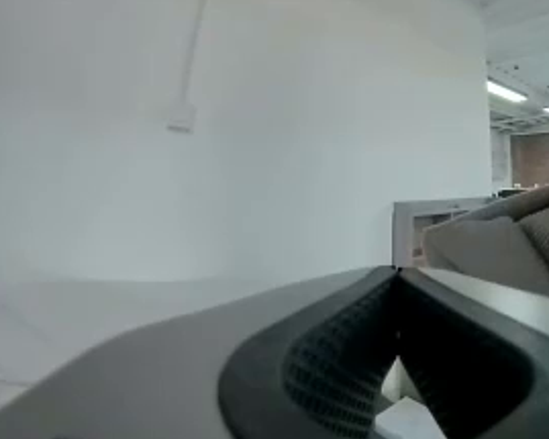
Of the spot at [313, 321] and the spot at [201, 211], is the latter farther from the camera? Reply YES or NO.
YES
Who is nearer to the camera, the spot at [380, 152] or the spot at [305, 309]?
spot at [305, 309]
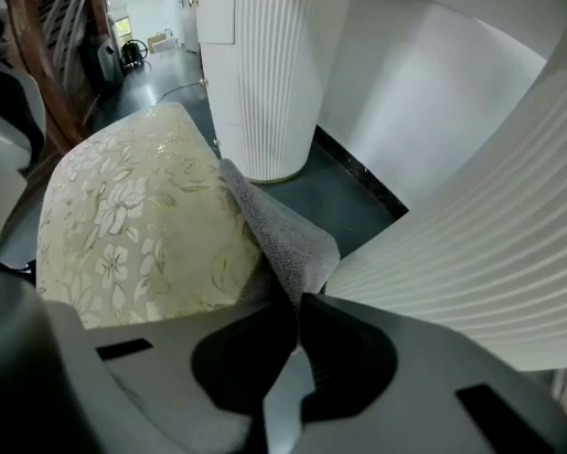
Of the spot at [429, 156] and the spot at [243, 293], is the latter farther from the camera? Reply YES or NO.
NO
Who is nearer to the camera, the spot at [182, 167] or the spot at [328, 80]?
spot at [182, 167]
